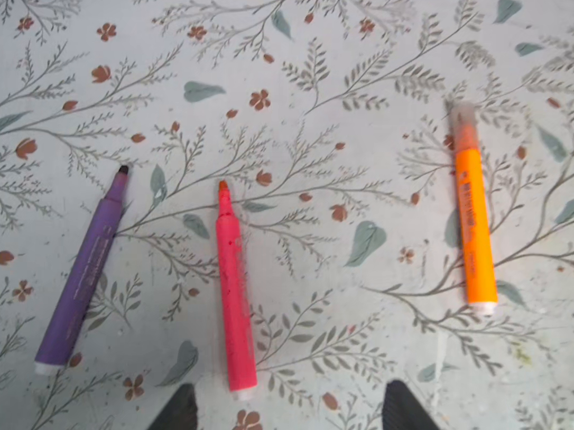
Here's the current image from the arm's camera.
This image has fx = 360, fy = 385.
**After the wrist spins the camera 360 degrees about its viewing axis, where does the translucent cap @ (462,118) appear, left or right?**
right

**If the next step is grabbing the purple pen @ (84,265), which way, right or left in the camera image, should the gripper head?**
left

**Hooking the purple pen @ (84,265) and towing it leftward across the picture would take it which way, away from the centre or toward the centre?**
away from the centre

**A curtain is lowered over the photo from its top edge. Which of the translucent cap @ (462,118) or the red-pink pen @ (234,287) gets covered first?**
the translucent cap

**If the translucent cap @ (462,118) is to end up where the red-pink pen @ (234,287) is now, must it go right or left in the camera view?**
left

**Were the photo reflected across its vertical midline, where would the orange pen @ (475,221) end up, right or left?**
left

